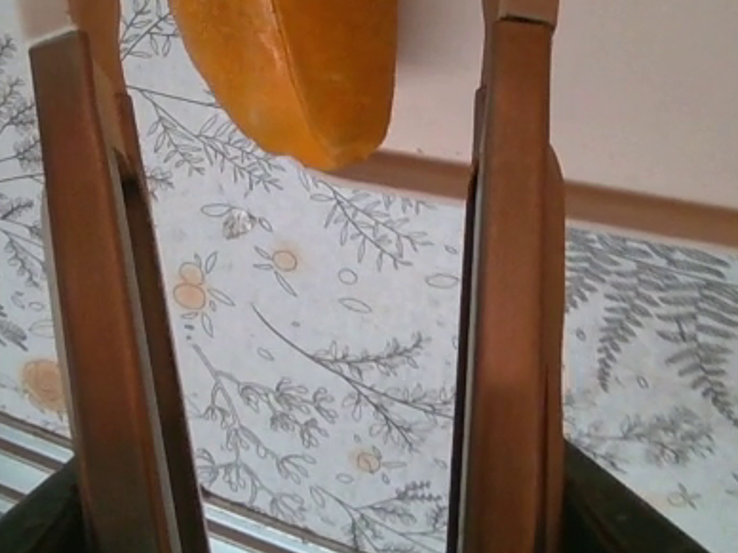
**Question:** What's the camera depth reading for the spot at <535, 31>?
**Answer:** 8.2 centimetres

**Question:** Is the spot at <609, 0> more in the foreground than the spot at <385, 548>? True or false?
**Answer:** true

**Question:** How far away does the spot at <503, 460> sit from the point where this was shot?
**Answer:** 7.4 centimetres

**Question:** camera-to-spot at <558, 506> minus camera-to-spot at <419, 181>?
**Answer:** -15.0 centimetres

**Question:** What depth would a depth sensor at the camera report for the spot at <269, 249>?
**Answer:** 25.3 centimetres

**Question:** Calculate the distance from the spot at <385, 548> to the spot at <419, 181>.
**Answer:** 16.4 centimetres

